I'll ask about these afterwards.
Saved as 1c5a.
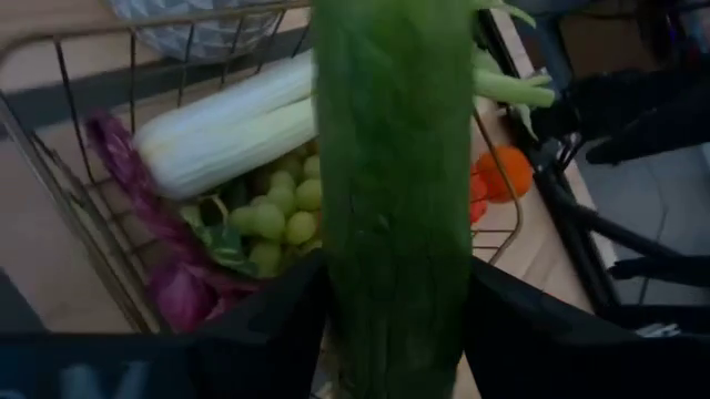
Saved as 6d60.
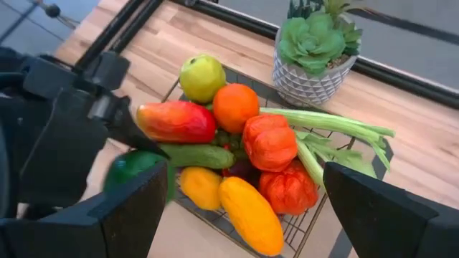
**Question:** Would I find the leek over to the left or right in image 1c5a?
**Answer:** left

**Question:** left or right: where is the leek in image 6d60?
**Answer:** right

